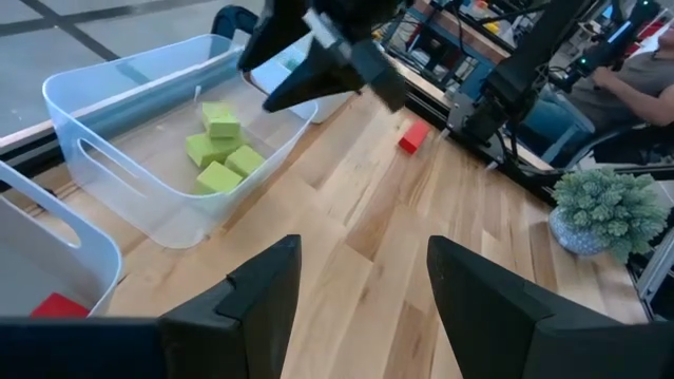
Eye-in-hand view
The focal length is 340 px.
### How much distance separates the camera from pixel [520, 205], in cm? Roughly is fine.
The camera is 59 cm from pixel [520, 205].

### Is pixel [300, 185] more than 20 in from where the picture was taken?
No.

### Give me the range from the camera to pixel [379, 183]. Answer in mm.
About 448 mm from the camera.

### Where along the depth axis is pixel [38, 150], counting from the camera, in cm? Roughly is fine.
It's roughly 26 cm from the lens.

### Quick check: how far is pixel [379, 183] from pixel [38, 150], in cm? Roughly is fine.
It's about 34 cm.

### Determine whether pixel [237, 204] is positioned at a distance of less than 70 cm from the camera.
Yes.

